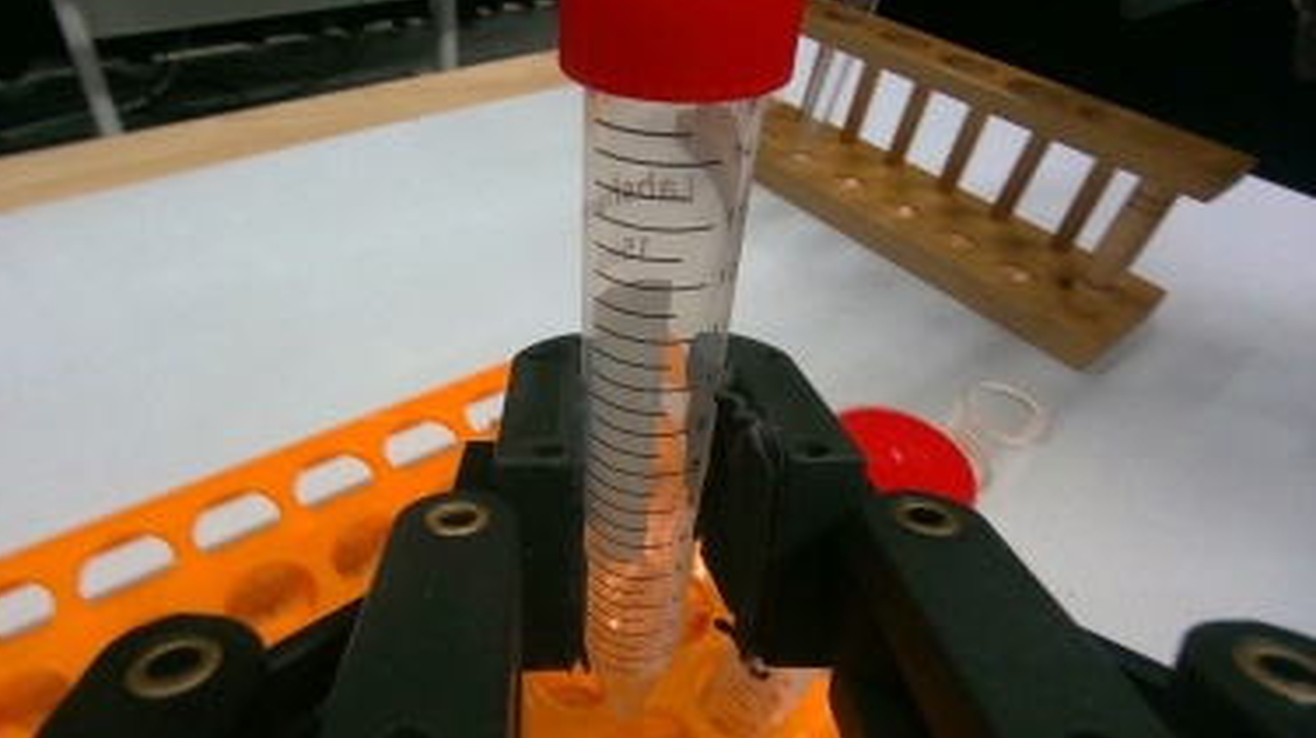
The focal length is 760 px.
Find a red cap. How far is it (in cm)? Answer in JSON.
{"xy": [680, 22], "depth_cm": 5.7}
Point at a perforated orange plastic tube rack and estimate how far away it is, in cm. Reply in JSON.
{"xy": [250, 547], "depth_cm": 16.3}
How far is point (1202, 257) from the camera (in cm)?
38.1
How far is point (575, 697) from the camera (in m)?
0.144
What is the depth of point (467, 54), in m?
2.127
